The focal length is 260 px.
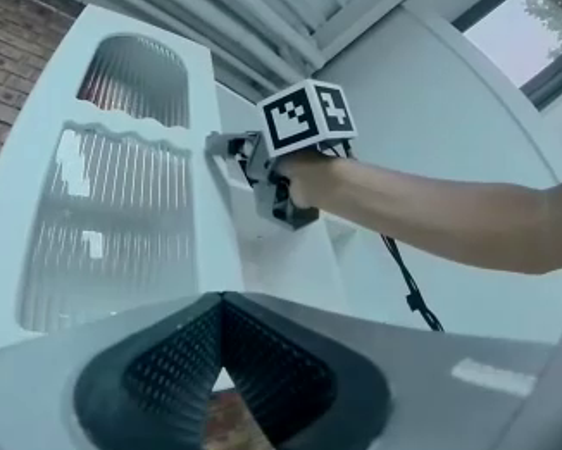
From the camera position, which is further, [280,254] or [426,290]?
[426,290]

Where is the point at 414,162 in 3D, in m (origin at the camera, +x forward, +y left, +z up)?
(1.214, -0.645, 0.270)

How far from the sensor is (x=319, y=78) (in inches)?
62.41

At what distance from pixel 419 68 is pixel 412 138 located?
0.398 meters

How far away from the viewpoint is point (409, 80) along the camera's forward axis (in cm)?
123.6

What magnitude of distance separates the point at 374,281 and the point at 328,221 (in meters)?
0.288

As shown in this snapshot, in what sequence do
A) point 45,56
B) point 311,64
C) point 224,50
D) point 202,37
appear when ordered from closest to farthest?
1. point 45,56
2. point 202,37
3. point 224,50
4. point 311,64

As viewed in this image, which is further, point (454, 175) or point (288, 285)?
point (454, 175)

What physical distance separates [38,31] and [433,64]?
1.761 m

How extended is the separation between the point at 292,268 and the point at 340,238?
30.4 centimetres

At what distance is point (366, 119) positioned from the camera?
1378mm

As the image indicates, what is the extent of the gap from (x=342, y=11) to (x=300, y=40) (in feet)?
1.825

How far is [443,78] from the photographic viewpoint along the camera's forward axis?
3.702ft

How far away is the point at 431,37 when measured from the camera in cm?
115.1

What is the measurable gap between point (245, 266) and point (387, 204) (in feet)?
1.954

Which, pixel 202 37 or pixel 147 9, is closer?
pixel 147 9

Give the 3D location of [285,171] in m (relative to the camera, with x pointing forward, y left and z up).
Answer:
(0.285, -0.006, 0.058)

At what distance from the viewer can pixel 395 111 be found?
128.2 cm

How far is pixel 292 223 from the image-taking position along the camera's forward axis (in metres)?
0.317

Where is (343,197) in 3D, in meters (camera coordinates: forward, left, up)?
(0.257, -0.061, 0.025)

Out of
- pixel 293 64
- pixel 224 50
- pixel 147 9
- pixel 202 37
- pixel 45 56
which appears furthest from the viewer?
pixel 293 64

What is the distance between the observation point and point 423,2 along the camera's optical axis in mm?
1144

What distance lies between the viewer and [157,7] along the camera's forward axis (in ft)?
2.569
